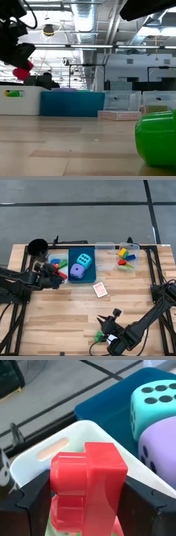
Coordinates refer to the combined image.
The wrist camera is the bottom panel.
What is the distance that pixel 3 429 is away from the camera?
1.85 meters

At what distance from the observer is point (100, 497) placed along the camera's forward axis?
0.285ft

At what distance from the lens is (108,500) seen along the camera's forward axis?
0.291 ft

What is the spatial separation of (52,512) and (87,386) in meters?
2.16

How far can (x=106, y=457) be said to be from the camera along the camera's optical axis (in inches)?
3.53

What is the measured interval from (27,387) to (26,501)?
2.73m

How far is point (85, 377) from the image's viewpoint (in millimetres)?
2246

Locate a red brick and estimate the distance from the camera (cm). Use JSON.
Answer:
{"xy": [87, 484], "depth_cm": 8.5}

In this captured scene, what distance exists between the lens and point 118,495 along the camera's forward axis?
3.53 inches

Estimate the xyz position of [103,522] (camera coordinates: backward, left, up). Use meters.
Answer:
(-0.095, -0.009, -0.044)

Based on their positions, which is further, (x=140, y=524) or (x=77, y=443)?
(x=77, y=443)

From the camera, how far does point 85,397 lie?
6.308 feet

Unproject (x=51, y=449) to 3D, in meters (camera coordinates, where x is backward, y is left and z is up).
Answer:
(-0.242, 0.058, -0.003)

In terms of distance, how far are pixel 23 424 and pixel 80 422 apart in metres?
1.79

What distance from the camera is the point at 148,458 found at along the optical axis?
0.654 feet

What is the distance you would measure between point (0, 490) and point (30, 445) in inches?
5.07

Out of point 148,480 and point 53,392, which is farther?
point 53,392

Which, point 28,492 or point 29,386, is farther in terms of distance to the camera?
point 29,386
